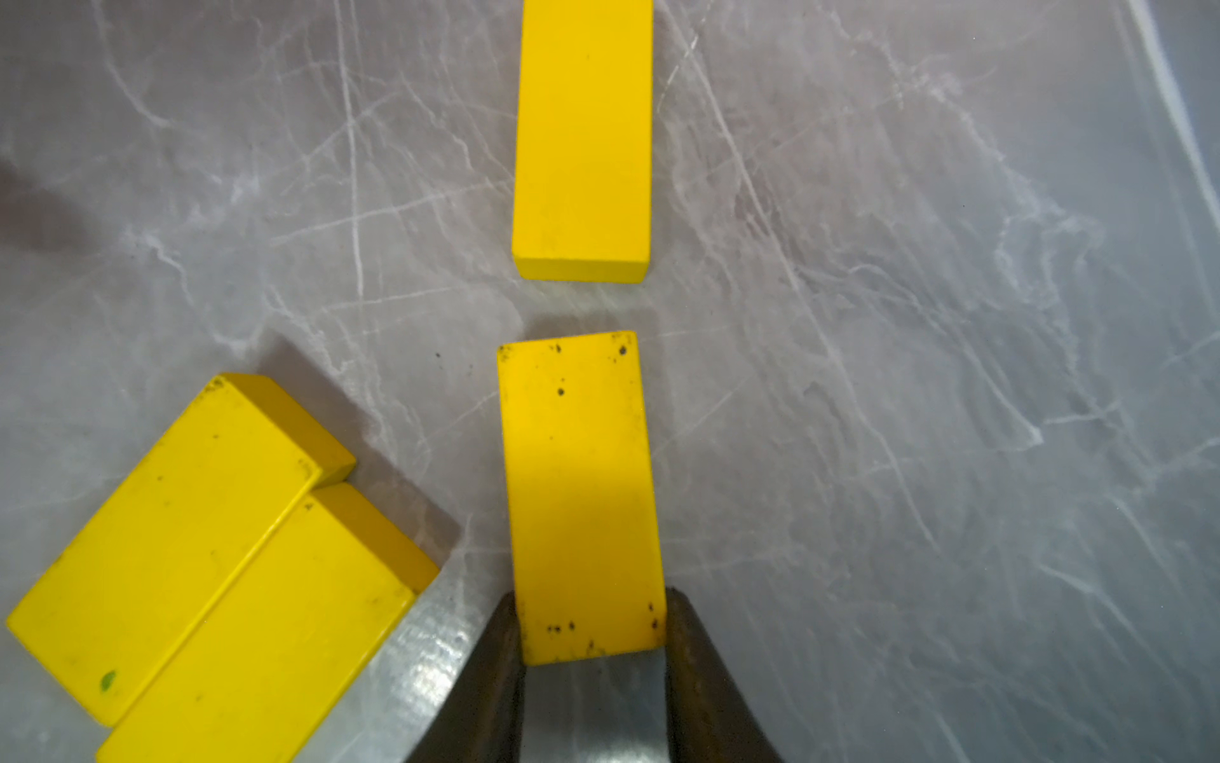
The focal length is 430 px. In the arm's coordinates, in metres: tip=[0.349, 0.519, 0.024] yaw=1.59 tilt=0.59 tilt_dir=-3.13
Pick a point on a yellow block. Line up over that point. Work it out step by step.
Yellow block: at (580, 494)
Spot straight below the gripper: (599, 617)
Offset right in the image ≈ -0.004 m
Offset up in the image ≈ 0.026 m
Image right, in the arm's axes = (cos(yaw), sin(yaw)) = (cos(1.59), sin(1.59)) = (-0.019, 1.000)
Image up, in the arm's axes = (-sin(yaw), cos(yaw)) = (-1.000, -0.019)
Move = offset right × image right + offset up × image up = -0.004 × (-0.019, 1.000) + 0.026 × (-1.000, -0.019) = (-0.026, -0.004) m
Goal = tip + move = (0.349, 0.519) + (-0.026, -0.004) = (0.323, 0.515) m
Distance to move = √((-0.026)² + (-0.004)²) = 0.026 m
Lined up already (within 0.02 m)? 0.026 ≥ 0.02, so no
